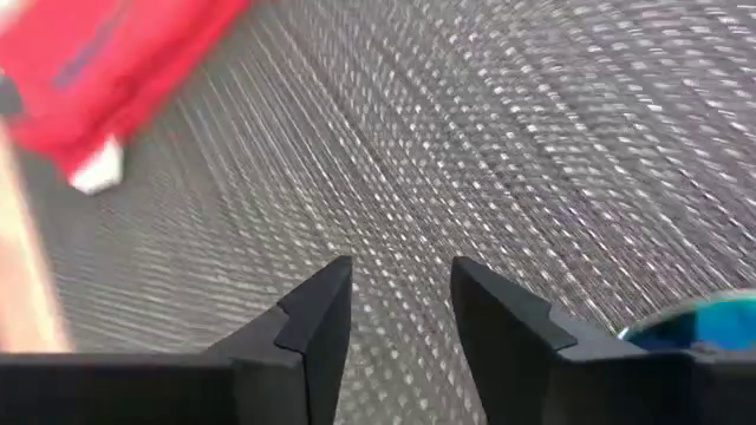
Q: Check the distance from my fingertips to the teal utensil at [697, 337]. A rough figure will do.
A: 10 centimeters
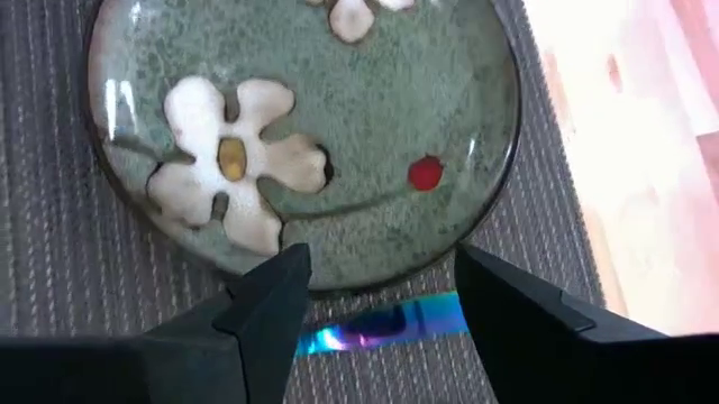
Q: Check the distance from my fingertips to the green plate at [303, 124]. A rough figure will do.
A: 11 centimeters
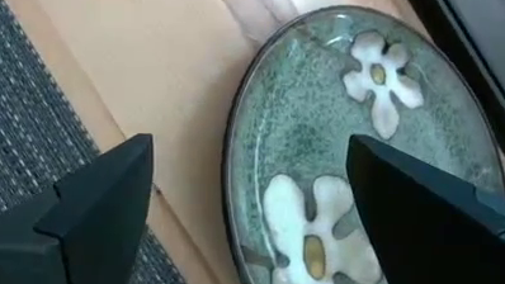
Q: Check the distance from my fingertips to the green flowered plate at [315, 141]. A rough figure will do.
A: 14 centimeters
